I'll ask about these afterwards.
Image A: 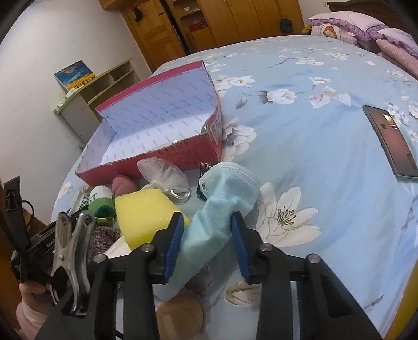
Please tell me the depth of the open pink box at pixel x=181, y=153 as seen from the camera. 7 inches
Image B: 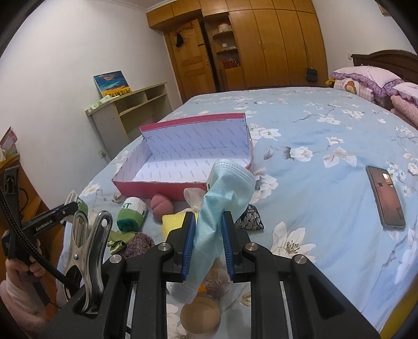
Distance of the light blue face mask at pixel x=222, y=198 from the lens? 5 inches
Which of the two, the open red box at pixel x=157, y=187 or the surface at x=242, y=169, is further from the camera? The open red box at pixel x=157, y=187
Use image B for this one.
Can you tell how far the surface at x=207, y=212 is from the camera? 4 inches
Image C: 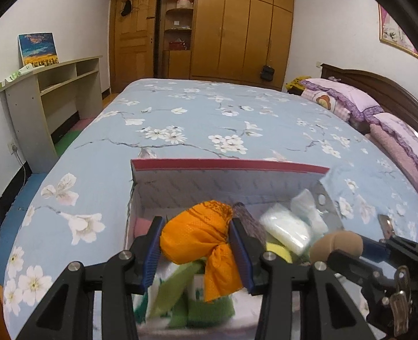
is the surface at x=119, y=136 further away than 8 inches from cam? Yes
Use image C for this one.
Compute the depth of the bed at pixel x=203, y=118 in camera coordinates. 21 inches
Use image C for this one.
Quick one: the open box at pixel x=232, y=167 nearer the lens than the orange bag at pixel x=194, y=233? No
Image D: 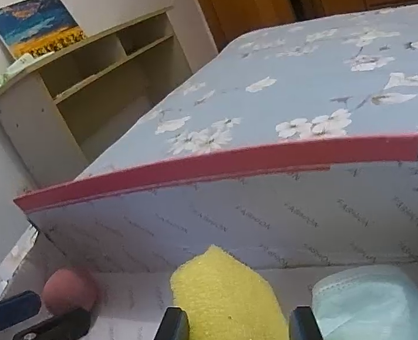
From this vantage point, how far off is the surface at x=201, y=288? 5 inches
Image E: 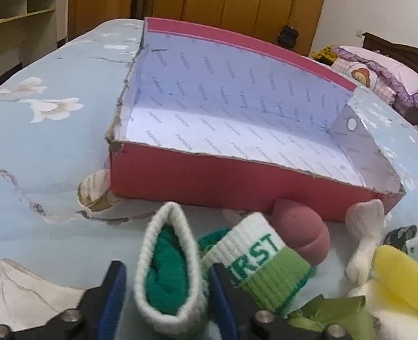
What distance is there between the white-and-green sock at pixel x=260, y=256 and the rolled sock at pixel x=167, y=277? 2 inches
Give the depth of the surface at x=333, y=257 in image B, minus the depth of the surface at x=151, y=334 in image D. -3 inches
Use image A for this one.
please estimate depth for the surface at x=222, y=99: 12 inches
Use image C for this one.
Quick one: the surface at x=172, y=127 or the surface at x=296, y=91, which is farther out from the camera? The surface at x=296, y=91
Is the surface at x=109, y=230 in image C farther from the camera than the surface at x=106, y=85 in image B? No
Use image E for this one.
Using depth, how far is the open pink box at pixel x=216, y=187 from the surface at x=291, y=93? 8 inches
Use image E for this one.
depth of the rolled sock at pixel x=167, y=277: 4 inches
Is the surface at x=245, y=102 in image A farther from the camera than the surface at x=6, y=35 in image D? No
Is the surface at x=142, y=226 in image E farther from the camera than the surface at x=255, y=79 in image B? No
